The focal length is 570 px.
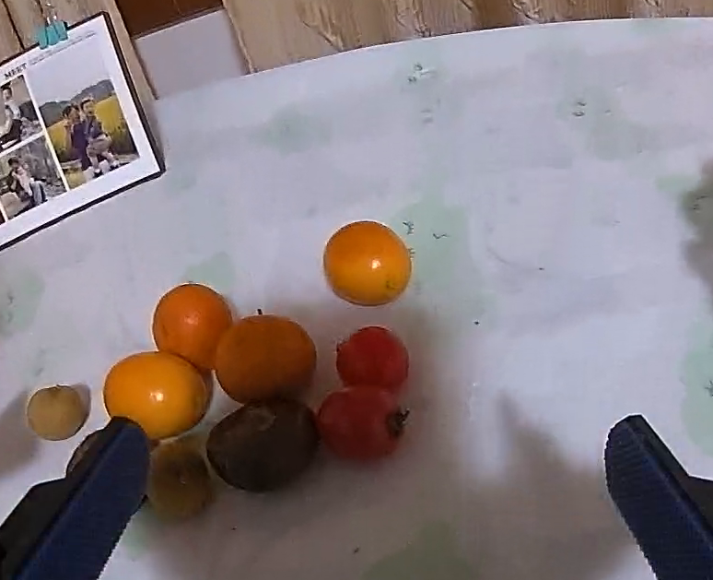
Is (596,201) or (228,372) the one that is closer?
(228,372)

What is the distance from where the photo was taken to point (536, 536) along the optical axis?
159 millimetres

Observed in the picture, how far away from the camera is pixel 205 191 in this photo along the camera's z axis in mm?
385

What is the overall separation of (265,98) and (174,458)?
353mm

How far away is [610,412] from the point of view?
183 millimetres

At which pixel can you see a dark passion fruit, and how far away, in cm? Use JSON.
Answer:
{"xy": [262, 444], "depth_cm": 18.8}

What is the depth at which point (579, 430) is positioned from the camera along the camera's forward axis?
18.2cm

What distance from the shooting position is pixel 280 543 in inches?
7.09

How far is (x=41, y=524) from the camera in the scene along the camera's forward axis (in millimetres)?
71

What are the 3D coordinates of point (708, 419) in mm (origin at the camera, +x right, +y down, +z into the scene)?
(122, 46, 167)

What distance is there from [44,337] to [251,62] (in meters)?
0.472

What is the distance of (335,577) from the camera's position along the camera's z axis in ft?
0.545

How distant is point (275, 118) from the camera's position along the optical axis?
44.8cm

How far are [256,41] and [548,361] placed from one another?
0.589m

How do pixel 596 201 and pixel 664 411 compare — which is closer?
pixel 664 411

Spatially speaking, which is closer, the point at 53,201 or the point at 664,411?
the point at 664,411

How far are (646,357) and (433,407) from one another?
0.276 ft

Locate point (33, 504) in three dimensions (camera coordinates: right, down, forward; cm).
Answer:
(-5.1, 3.5, 7.5)
